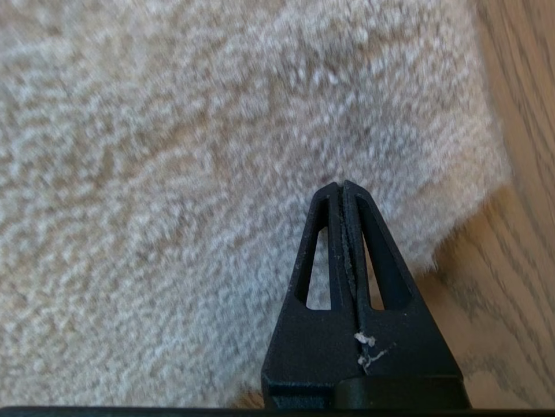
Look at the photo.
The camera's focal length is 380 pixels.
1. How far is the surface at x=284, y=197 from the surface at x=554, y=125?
14.2 centimetres
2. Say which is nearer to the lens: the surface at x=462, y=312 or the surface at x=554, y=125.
the surface at x=554, y=125
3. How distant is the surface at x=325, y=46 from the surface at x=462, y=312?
16.2 centimetres
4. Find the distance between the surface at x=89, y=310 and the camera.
12.4 centimetres
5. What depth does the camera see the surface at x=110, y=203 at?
11.4 centimetres
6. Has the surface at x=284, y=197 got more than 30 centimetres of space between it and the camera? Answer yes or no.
no
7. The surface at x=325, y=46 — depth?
11.0 centimetres
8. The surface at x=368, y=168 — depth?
12.5 centimetres
